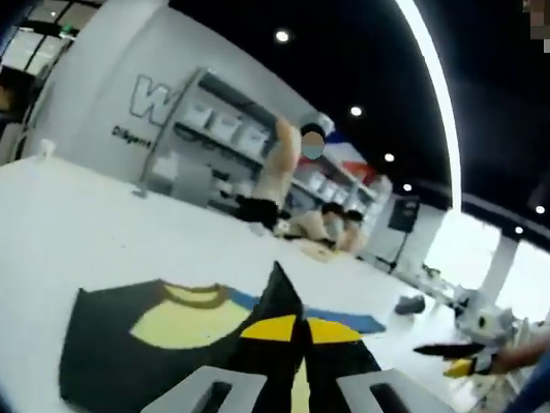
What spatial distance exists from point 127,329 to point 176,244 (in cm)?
34.3

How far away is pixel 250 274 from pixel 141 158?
7.753 ft

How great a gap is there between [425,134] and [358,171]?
1.995 m

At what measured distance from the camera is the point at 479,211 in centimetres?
362.7

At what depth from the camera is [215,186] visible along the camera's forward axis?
96.34 inches

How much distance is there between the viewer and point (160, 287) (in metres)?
0.303

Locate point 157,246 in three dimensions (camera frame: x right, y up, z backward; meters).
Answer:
(-0.272, -0.087, -0.449)

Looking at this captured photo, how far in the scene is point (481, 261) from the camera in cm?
323.2

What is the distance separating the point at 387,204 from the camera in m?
5.393

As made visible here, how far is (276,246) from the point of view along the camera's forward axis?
1015 mm

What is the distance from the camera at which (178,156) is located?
191.3 centimetres

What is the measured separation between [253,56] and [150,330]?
3275mm

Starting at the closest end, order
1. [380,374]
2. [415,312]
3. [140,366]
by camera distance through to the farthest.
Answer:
[380,374] < [140,366] < [415,312]

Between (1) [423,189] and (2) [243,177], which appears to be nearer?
(2) [243,177]

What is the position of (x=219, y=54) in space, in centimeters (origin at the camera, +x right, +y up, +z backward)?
(-76.8, 197.7, -230.2)

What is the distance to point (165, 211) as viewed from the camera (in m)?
0.746

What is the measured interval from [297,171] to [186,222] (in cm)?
282.8

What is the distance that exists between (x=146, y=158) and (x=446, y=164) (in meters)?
5.210

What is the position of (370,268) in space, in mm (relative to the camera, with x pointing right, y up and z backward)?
(780, -506, -1631)

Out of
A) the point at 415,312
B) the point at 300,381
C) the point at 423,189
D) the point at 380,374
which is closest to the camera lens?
the point at 380,374

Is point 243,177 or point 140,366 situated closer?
point 140,366

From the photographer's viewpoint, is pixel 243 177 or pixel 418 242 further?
pixel 418 242

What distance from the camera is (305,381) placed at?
0.224m
